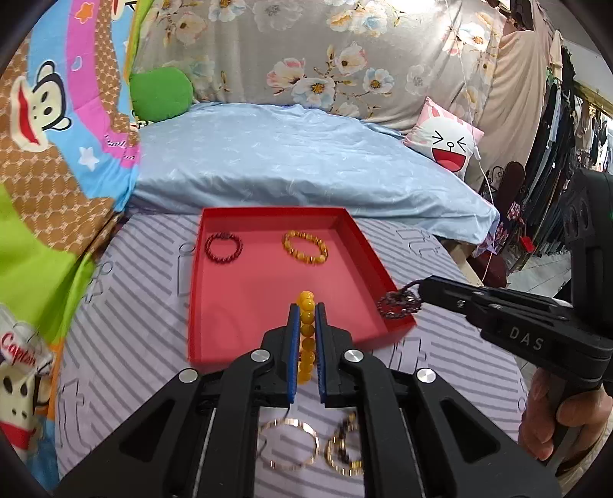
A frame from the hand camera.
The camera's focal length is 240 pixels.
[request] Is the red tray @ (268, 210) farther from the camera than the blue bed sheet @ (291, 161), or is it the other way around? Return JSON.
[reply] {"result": "blue bed sheet"}
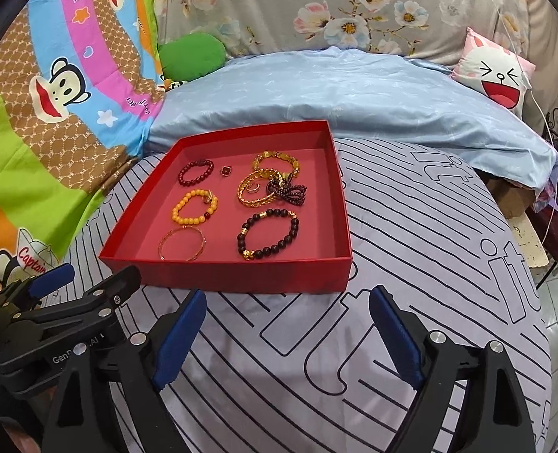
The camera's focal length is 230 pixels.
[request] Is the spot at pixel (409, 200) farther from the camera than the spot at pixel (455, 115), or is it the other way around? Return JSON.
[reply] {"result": "spot at pixel (455, 115)"}
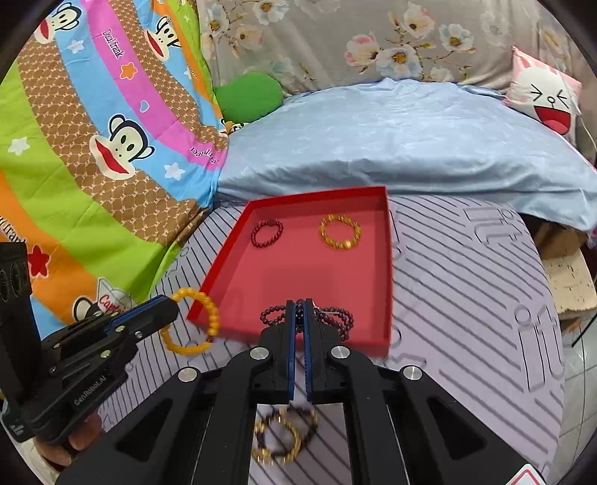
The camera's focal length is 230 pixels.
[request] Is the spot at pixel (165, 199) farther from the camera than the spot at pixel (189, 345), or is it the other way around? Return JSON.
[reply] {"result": "spot at pixel (165, 199)"}
